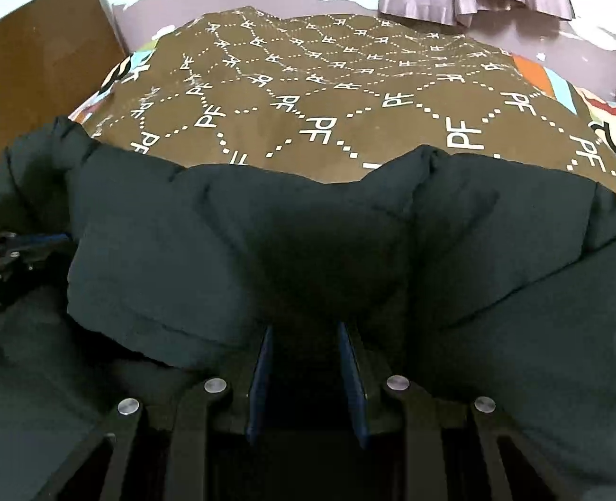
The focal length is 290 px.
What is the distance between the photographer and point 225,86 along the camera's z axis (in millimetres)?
301

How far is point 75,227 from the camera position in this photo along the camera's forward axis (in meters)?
0.133

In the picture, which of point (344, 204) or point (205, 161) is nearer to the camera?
point (344, 204)

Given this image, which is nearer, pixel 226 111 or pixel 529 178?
pixel 529 178

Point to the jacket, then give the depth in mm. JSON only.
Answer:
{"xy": [358, 249], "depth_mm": 124}

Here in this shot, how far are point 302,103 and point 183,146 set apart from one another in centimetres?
12.3

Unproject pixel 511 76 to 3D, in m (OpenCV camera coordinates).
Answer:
(0.229, -0.196, 0.220)

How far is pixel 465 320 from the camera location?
0.320ft

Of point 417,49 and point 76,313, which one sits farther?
point 417,49

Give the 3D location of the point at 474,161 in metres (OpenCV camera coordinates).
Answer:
(0.086, -0.046, 0.127)

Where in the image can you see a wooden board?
(17,54)

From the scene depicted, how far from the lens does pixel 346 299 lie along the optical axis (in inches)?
4.77

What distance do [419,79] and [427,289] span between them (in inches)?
9.85

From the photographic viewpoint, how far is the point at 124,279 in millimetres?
112

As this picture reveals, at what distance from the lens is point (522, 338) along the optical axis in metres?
0.079

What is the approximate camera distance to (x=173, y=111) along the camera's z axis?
0.269 meters

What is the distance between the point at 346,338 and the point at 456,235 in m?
0.065

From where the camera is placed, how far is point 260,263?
0.121 m

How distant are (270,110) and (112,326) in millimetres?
238
